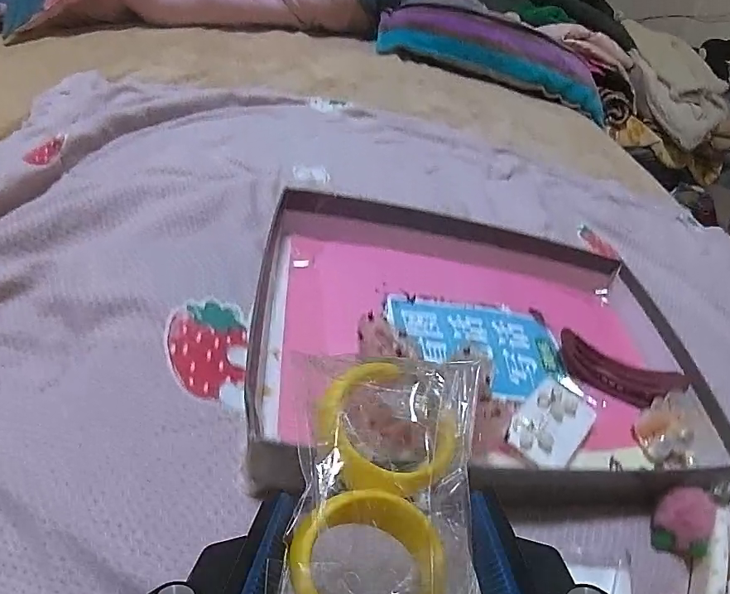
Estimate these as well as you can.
**Question:** Given the spot at pixel (436, 575) and the spot at pixel (56, 535), return the one farther from the camera.
**Answer:** The spot at pixel (56, 535).

**Question:** Given the spot at pixel (293, 448) and the spot at pixel (264, 389), return the one farther from the camera.
**Answer:** The spot at pixel (264, 389).

**Question:** How far is the spot at pixel (436, 575) to the spot at pixel (264, 389)?
**Answer:** 17.0cm.

**Question:** Depth of the spot at pixel (21, 190) from the viewer?
**Answer:** 32.8cm.

**Question:** What's the z-distance of the spot at pixel (564, 311) from the camera?
**Answer:** 39.3cm.

**Question:** Camera-to-spot at pixel (393, 248) range?
**Answer:** 39.6cm.

**Question:** Roughly how far is the spot at pixel (56, 535) from the spot at pixel (21, 190) in the actual scene?
**Answer:** 28.2cm.

